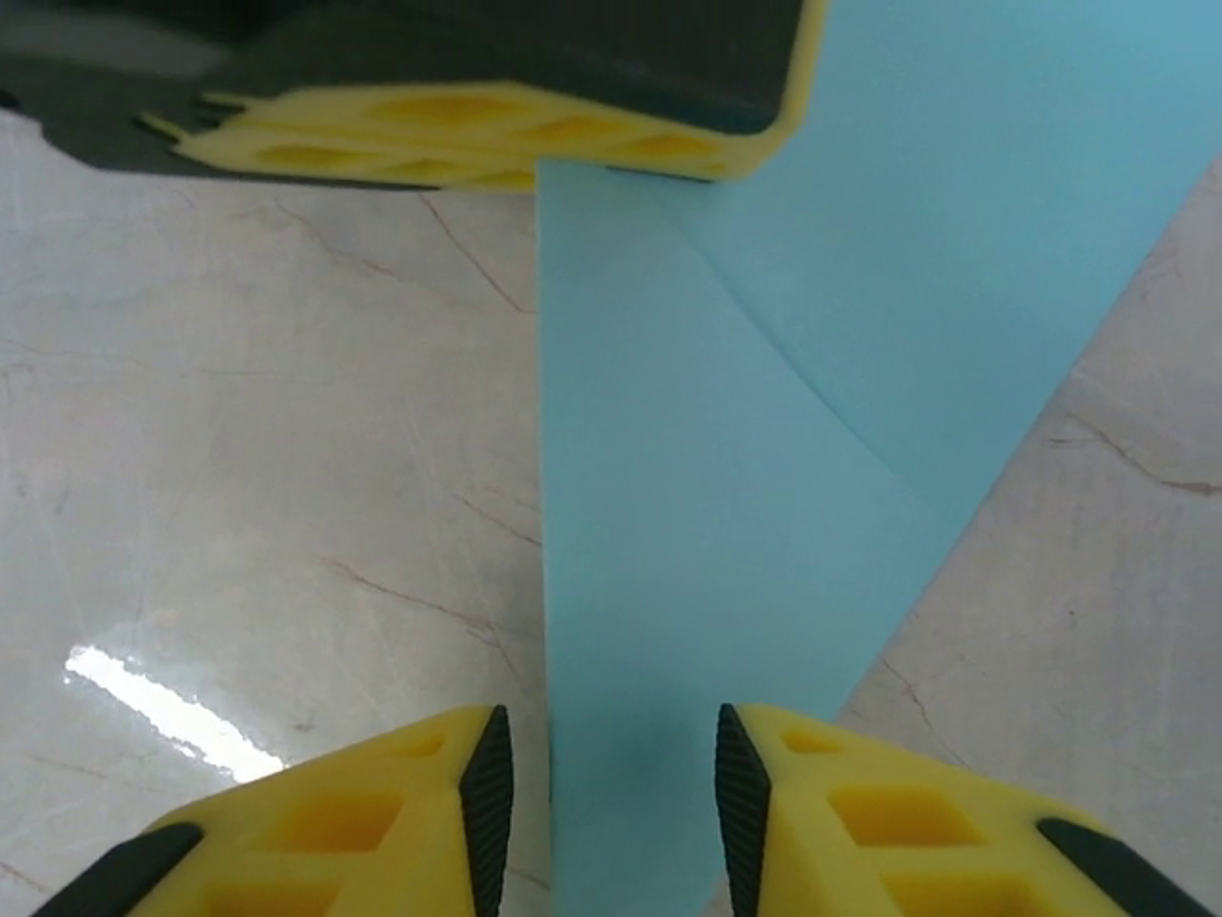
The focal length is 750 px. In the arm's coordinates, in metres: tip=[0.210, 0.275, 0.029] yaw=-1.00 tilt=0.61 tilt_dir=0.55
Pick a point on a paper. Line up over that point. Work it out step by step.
Paper: pixel (764, 438)
Going straight down, the gripper lands at: (611, 713)
Error right in the image ≈ 0.024 m
Error up in the image ≈ 0.041 m
Image right, in the arm's axes = (cos(yaw), sin(yaw)) = (cos(-1.00), sin(-1.00)) = (0.540, -0.841)
Image up, in the arm's axes = (-sin(yaw), cos(yaw)) = (0.841, 0.540)
Move = error right · image right + error up · image up = 0.024 · (0.540, -0.841) + 0.041 · (0.841, 0.540) = (0.047, 0.002) m
Goal = tip + move = (0.210, 0.275) + (0.047, 0.002) = (0.257, 0.277) m
Length of the move = √(0.047² + 0.002²) = 0.047 m
Lined up already (within 0.02 m)? 0.047 ≥ 0.02, so no
